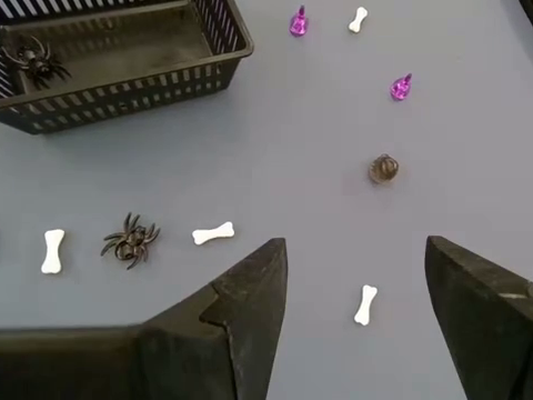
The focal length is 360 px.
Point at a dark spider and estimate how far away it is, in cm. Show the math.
Location: (36, 60)
Edge pixels: (25, 72), (51, 53)
Span in the image = sqrt((51 - 25)^2 + (72 - 53)^2) = 32 px
Physical span ≈ 2.0 cm
Depth = focal length * physical span / span in the image = 360 * 2.0 / 32 = 22.5 cm
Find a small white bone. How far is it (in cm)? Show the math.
Location: (52, 235)
Edge pixels: (50, 274), (55, 230)
Span in the image = sqrt((55 - 50)^2 + (274 - 230)^2) = 44 px
Physical span ≈ 2.6 cm
Depth = focal length * physical span / span in the image = 360 * 2.6 / 44 = 21.3 cm
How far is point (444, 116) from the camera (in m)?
0.305
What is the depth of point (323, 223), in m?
0.251
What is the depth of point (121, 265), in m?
0.215
